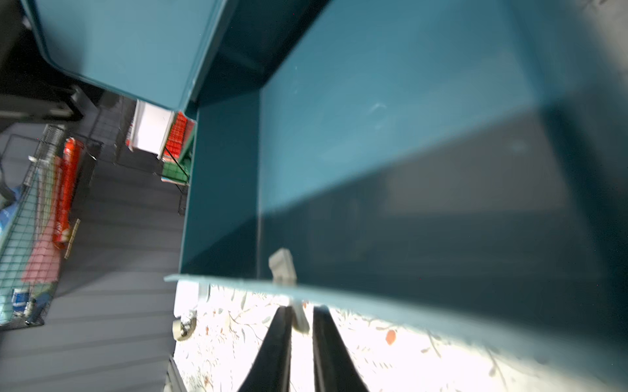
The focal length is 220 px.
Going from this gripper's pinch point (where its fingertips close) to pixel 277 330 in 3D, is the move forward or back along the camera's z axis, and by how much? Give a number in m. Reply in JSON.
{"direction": "back", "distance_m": 0.025}

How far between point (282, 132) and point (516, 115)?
0.141 m

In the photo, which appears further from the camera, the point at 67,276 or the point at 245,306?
the point at 67,276

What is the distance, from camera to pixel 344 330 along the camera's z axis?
0.193 metres

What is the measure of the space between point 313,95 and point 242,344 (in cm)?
34.5

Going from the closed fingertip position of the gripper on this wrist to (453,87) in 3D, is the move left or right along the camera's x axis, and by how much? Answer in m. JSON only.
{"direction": "right", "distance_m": 0.056}

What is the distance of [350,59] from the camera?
0.406 feet

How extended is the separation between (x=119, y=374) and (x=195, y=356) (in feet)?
0.808

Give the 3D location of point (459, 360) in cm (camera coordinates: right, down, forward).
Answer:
(8.8, 9.0, 12.7)

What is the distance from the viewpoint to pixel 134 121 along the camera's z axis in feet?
1.062

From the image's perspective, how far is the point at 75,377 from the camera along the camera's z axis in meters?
0.501

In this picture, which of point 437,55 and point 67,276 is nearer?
point 437,55

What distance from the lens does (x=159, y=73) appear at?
5.63 inches

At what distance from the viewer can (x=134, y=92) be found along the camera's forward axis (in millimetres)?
152

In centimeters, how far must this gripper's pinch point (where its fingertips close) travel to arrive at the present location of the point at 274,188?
10.5

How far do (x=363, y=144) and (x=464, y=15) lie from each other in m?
0.058

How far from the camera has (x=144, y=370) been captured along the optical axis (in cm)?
57.8

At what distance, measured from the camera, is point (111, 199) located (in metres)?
0.585

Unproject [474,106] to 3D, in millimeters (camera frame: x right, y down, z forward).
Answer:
(60, -29, 79)

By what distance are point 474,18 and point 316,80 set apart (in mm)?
87

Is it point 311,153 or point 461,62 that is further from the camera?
point 311,153

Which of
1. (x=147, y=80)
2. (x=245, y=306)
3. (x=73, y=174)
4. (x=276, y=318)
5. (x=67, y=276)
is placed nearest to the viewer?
(x=276, y=318)

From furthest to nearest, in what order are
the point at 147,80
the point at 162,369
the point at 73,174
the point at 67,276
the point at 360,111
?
the point at 162,369 > the point at 67,276 > the point at 73,174 > the point at 147,80 > the point at 360,111

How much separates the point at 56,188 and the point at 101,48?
0.477 m

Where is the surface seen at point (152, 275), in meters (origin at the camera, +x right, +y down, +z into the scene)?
(-0.433, 0.214, 0.618)

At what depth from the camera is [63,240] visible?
0.437 metres

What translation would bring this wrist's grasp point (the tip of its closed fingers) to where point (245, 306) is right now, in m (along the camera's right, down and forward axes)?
(-0.098, 0.116, 0.254)
